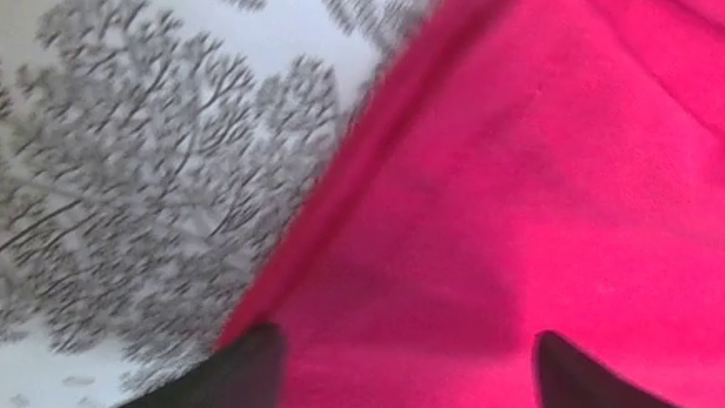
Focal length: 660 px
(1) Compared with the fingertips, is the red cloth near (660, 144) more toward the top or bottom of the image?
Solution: Top.
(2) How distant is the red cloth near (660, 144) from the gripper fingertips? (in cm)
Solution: 7.1 cm.
